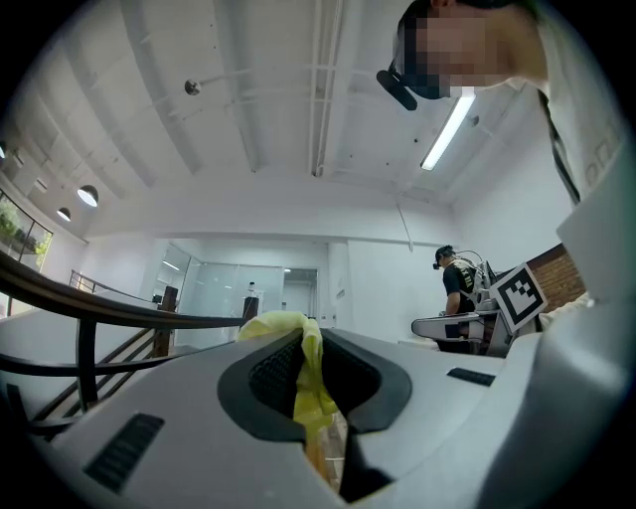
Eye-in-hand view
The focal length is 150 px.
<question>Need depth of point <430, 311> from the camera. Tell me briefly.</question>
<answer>Maybe 1.9 m.</answer>
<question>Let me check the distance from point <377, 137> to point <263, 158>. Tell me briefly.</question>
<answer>Around 2.1 m, point to point.</answer>
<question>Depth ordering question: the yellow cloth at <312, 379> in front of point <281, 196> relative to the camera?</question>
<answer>yes</answer>
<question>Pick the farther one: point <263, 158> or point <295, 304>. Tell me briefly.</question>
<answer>Point <295, 304> is the farther one.</answer>
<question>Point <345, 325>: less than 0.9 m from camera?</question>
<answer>no</answer>
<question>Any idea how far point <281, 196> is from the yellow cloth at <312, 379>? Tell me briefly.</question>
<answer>It's about 2.7 m.</answer>
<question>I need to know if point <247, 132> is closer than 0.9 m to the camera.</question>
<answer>no</answer>
